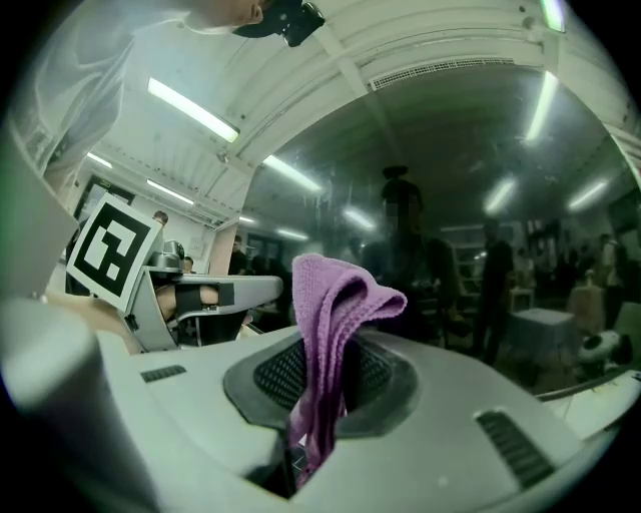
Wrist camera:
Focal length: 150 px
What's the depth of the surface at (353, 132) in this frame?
~13.1 inches
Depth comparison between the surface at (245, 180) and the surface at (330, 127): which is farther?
the surface at (245, 180)
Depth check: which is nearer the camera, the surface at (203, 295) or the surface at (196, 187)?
the surface at (203, 295)
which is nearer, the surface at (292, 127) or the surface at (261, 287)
the surface at (261, 287)
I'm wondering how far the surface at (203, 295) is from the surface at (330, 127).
~20.8 inches
